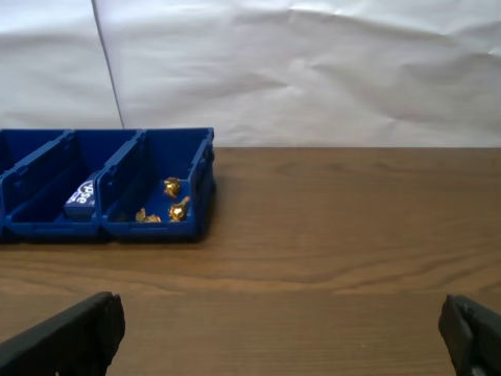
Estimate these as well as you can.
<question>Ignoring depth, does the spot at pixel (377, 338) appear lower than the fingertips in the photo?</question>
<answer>Yes.</answer>
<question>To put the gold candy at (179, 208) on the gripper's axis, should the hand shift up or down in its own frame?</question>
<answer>Down.</answer>
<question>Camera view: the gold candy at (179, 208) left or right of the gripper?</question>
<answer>Left.</answer>
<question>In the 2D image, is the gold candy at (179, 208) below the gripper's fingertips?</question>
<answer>No.</answer>
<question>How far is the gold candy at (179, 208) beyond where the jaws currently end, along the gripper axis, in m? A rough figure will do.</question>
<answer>Approximately 0.27 meters.</answer>
